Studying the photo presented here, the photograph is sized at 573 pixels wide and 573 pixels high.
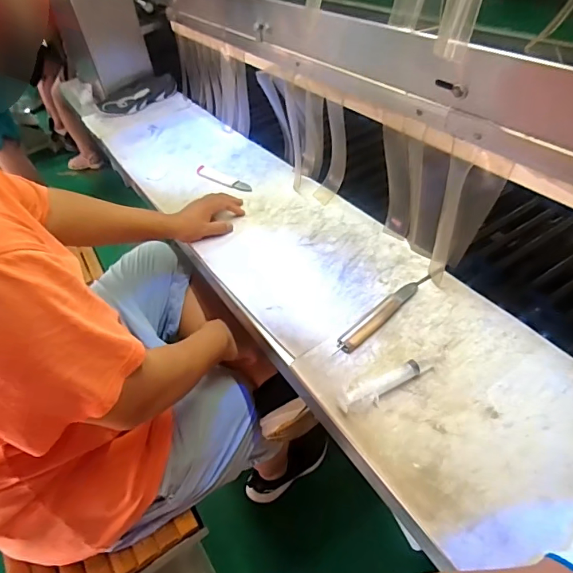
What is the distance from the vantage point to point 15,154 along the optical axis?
2.190 meters

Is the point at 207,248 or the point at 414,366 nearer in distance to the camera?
the point at 414,366

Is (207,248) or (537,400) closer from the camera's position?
(537,400)

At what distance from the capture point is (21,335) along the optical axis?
39.5 cm

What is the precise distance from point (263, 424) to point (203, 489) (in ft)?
0.490

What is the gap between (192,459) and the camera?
0.732 meters

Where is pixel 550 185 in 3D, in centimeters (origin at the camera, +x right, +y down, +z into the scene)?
(30.2, -11.6, 53.4)

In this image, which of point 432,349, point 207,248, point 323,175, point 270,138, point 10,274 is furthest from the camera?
point 270,138

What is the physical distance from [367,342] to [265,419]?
0.282 meters

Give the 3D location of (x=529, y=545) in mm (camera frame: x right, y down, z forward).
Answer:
(237, 252, 453)

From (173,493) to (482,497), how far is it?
45.2 cm

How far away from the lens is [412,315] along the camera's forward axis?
2.229 ft

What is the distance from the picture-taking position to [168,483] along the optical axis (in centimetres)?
70.0

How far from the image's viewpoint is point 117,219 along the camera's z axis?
84.7 centimetres

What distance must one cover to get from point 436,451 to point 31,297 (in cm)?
45.5

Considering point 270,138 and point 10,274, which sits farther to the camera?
point 270,138

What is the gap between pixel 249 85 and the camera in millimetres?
1099

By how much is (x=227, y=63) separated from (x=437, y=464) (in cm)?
99.9

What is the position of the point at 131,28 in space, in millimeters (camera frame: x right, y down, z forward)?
(-488, -811, 1433)

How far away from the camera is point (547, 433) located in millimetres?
526

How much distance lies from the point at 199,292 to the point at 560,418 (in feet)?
2.117

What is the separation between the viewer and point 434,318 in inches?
26.46

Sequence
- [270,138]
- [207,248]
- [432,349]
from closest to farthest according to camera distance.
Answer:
1. [432,349]
2. [207,248]
3. [270,138]
